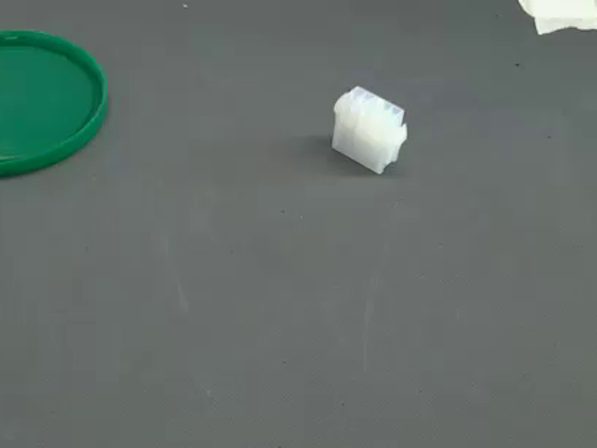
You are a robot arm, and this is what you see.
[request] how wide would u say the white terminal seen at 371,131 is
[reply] Best guess: 2.9 centimeters.
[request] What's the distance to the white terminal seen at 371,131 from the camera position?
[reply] That's 33.9 centimeters.
